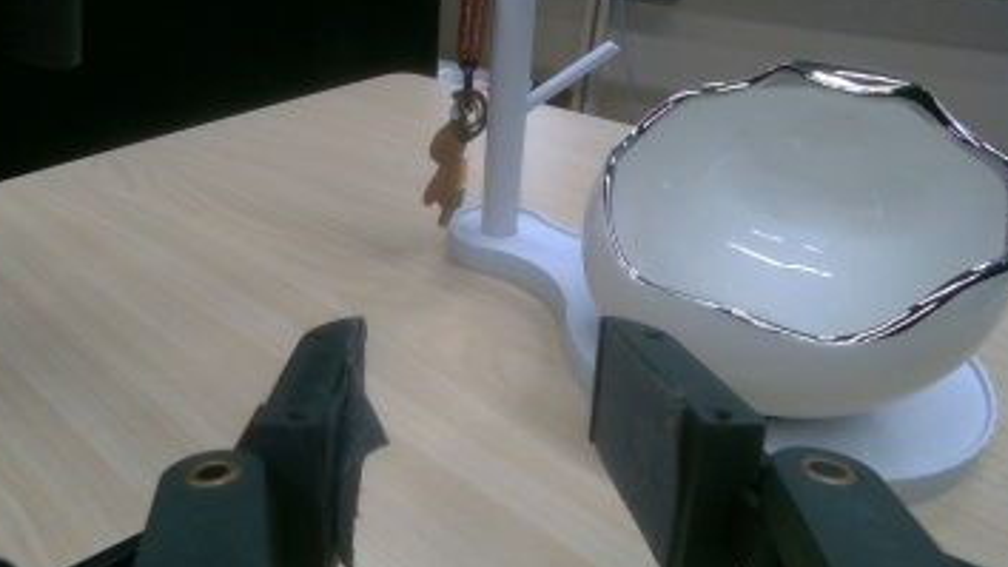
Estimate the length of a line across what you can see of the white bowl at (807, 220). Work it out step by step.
Physical size ≈ 13.1 cm
Opposite edges: (642, 125), (983, 338)
Apparent size = √((983 - 642)² + (338 - 125)²) = 402 px
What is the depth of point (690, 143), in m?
0.250
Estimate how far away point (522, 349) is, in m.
0.284
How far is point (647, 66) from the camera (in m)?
1.613
